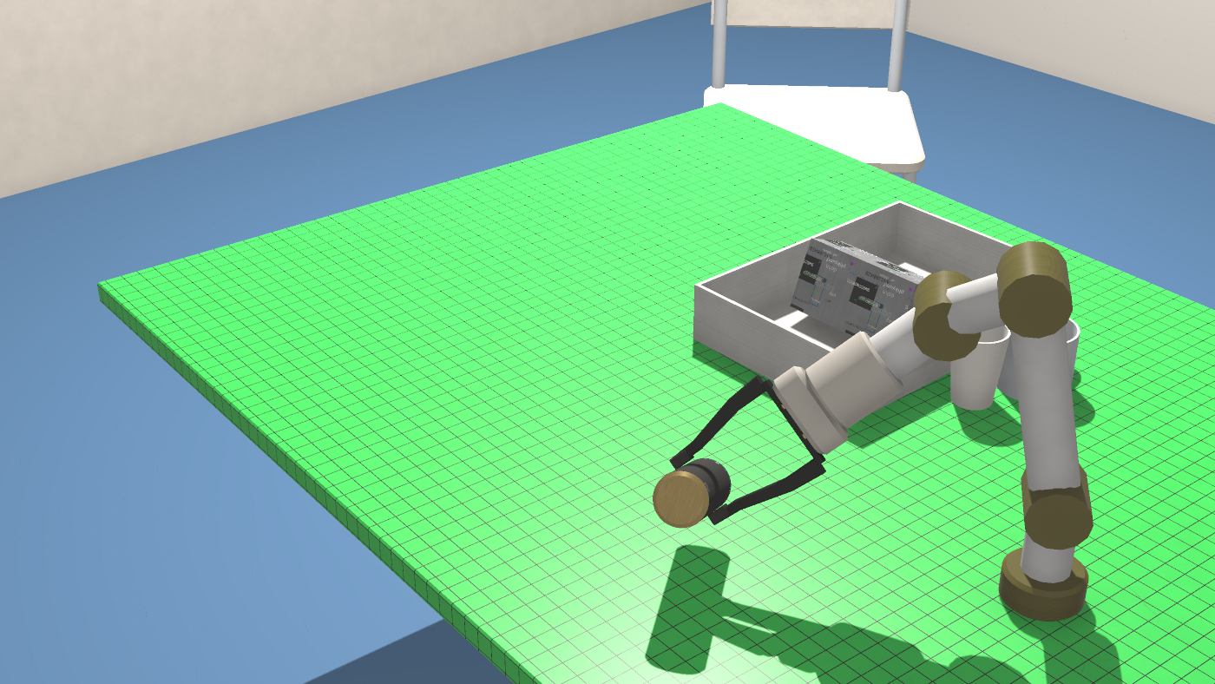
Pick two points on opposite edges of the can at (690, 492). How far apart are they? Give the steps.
Real span ≈ 5.1 cm
Edge pixels: (678, 468), (704, 517)
Apparent span = √((704 - 678)² + (517 - 468)²) = 55 px
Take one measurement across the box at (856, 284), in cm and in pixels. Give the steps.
Real span ≈ 9.8 cm
Edge pixels: (837, 329), (870, 254)
Apparent span = √((870 - 837)² + (329 - 254)²) = 82 px
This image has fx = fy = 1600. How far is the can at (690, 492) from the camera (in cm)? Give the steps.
Depth = focal length · real span / apparent span = 1600 · 5.1 / 55 = 148.4 cm
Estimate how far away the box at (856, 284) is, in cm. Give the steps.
Depth = focal length · real span / apparent span = 1600 · 9.8 / 82 = 191.2 cm
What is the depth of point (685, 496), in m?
1.476
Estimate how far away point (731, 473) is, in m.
1.716
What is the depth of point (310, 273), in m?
2.135
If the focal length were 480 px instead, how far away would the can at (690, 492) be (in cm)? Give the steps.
Depth = focal length · real span / apparent span = 480 · 5.1 / 55 = 44.5 cm
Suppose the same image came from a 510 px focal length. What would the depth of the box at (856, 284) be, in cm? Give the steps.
Depth = focal length · real span / apparent span = 510 · 9.8 / 82 = 61.0 cm
